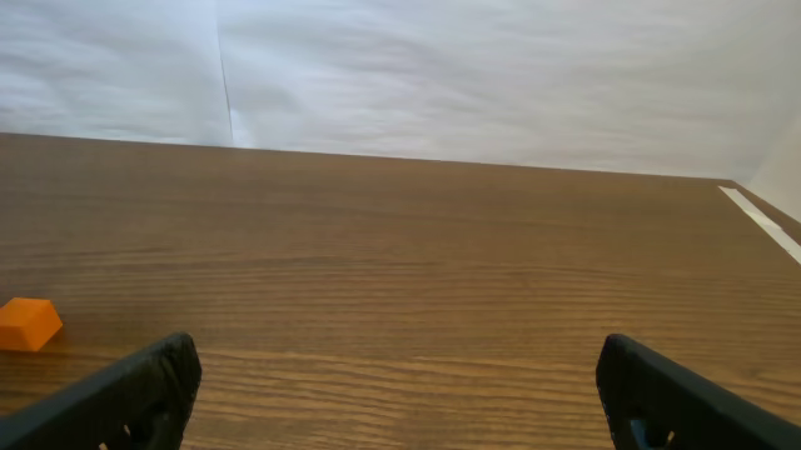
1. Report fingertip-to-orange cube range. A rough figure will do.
324mm.
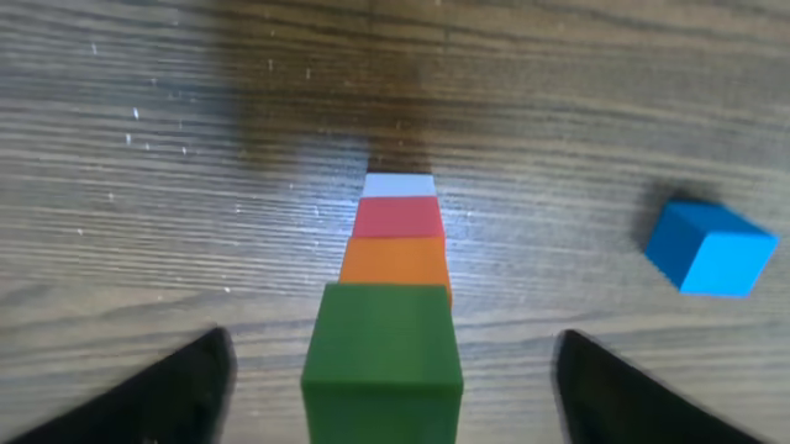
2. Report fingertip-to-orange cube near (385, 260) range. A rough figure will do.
22mm.
